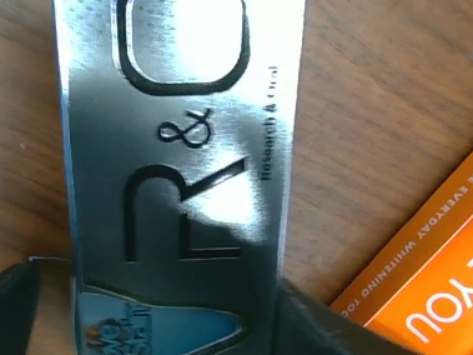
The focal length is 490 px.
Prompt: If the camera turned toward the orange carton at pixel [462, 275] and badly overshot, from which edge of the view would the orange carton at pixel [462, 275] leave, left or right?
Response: Left.

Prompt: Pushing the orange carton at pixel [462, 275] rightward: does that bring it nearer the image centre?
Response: No.

